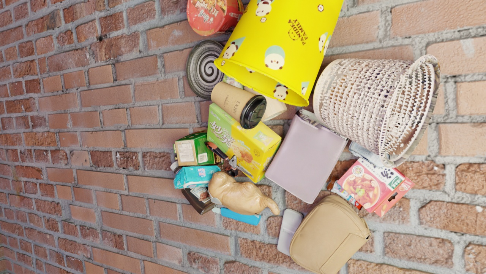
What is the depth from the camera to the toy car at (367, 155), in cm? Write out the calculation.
Edge pixels: (349, 146), (384, 166)
Actual span across the view ~ 9.1 cm
Apparent span = sqrt((384 - 349)**2 + (166 - 146)**2) = 40 px
Focal length ~ 350 px
Depth = focal length * actual span / apparent span = 350 * 9.1 / 40 = 79.6 cm
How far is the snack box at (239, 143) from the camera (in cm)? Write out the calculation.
Edge pixels: (209, 107), (272, 158)
Actual span across the view ~ 22.5 cm
Apparent span = sqrt((272 - 209)**2 + (158 - 107)**2) = 81 px
Depth = focal length * actual span / apparent span = 350 * 22.5 / 81 = 97.2 cm
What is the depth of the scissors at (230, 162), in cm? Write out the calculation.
Edge pixels: (210, 141), (236, 176)
Actual span across the view ~ 12.2 cm
Apparent span = sqrt((236 - 210)**2 + (176 - 141)**2) = 44 px
Depth = focal length * actual span / apparent span = 350 * 12.2 / 44 = 97.0 cm
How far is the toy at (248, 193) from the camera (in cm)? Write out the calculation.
Edge pixels: (208, 183), (279, 212)
Actual span across the view ~ 22.1 cm
Apparent span = sqrt((279 - 208)**2 + (212 - 183)**2) = 77 px
Depth = focal length * actual span / apparent span = 350 * 22.1 / 77 = 100.5 cm
